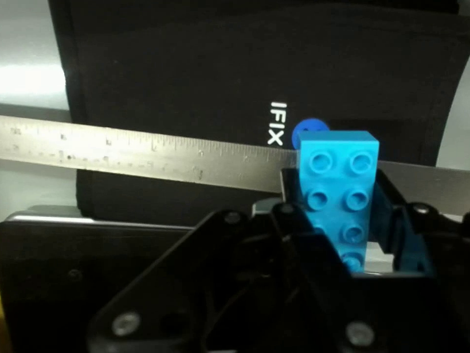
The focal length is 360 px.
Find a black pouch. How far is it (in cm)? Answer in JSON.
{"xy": [199, 73], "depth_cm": 20.0}
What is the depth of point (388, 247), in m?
0.145
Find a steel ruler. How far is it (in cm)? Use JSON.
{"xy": [151, 154], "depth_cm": 19.5}
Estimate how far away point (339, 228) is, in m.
0.159
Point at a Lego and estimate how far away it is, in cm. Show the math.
Location: (338, 182)
Edges: (301, 198), (370, 201)
Apparent span = sqrt((370 - 301)**2 + (201 - 198)**2) = 69 px
Physical span ~ 2.9 cm
Distance from the camera = focal length * physical span / apparent span = 360 * 2.9 / 69 = 15.1 cm
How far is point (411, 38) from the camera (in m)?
0.191
